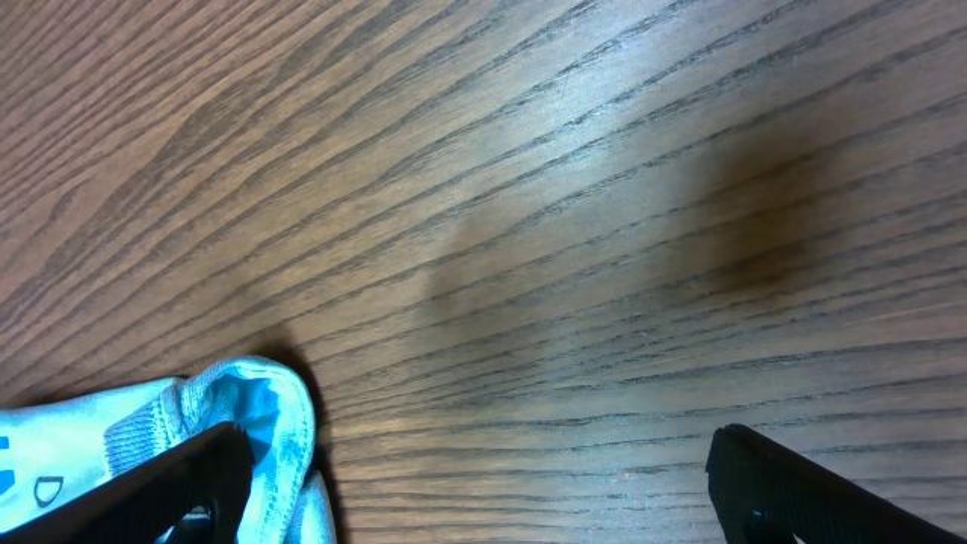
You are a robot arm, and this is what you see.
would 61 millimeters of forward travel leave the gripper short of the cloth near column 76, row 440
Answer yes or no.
Yes

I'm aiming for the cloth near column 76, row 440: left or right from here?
left

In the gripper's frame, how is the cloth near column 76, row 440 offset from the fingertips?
180 millimeters left, 88 millimeters down, 92 millimeters forward

